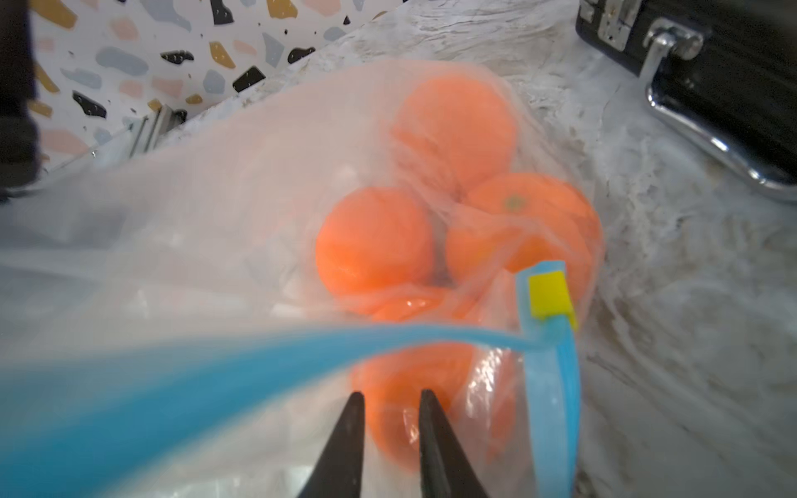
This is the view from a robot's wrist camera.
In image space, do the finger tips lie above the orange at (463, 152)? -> No.
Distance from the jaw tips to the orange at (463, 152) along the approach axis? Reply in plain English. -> Projected onto the approach axis, the distance from the fingertips to the orange at (463, 152) comes to 154 mm.
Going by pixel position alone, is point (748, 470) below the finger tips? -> Yes.
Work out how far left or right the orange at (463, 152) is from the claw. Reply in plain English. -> To line the gripper up with the orange at (463, 152), it needs to move 51 mm to the right.
